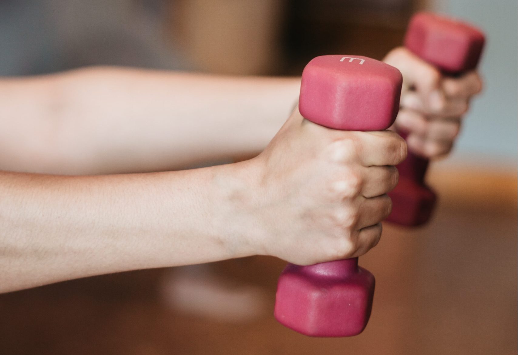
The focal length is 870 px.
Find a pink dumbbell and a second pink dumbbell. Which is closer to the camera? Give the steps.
Pink dumbbell: pixel (345, 111), depth ≈ 49.4 cm
Second pink dumbbell: pixel (450, 60), depth ≈ 70.1 cm
Depths: 49.4 < 70.1
Answer: pink dumbbell
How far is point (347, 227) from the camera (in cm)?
50.5
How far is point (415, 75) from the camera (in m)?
0.71
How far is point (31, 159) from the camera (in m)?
0.75
